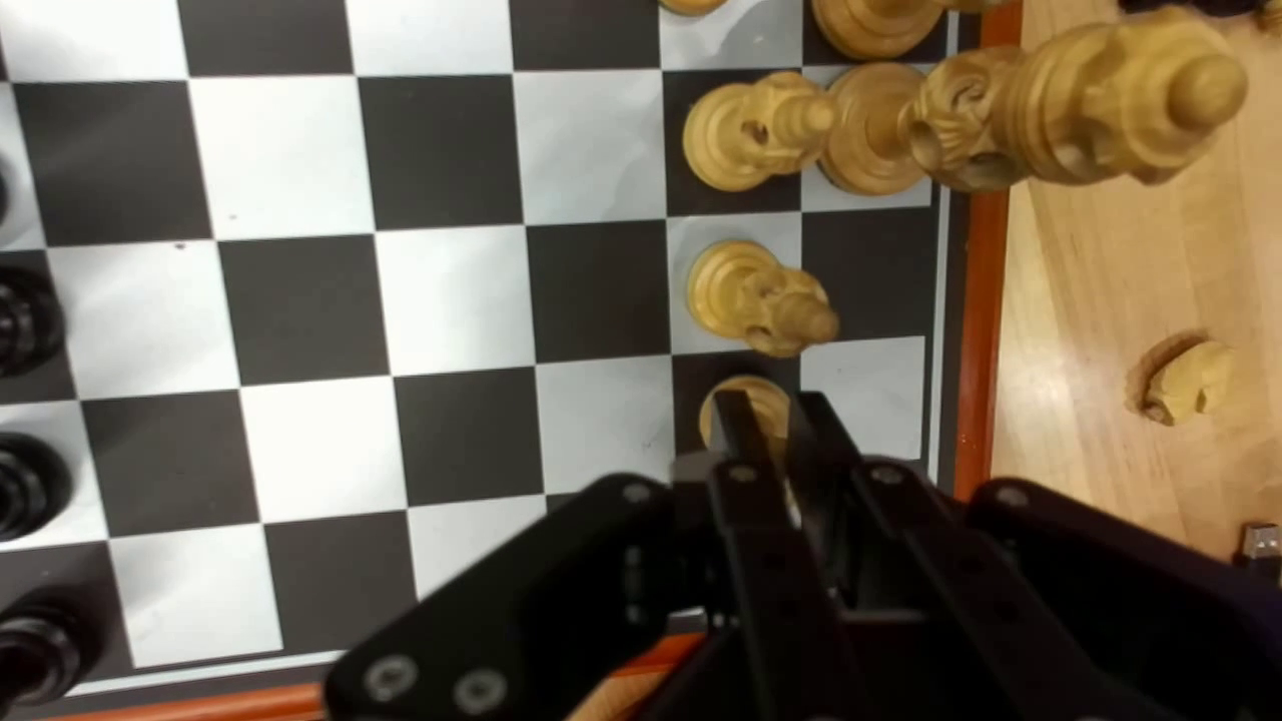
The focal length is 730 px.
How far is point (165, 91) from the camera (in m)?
0.184
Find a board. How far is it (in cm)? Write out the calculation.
Position in the image: (601, 286)
Endpoints: (54, 359), (955, 359)
Span in pixels = 955 - 54 = 901 px
True span ≈ 25.6 cm
Depth = focal length * true span / span in pixels = 730 * 25.6 / 901 = 20.7 cm
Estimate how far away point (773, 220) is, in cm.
21.4
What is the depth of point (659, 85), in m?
0.201
